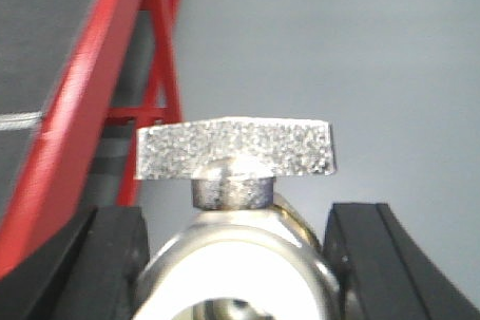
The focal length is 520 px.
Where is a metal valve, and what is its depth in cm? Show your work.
Location: (233, 156)
Opposite edges: (137, 163), (333, 163)
Size in pixels = 333 - 137 = 196 px
Physical size ≈ 6.5 cm
Depth = focal length * physical size / size in pixels = 520 * 6.5 / 196 = 17.2 cm
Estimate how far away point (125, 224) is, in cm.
11.6
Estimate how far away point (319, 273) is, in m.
0.111
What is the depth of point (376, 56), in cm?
179.3
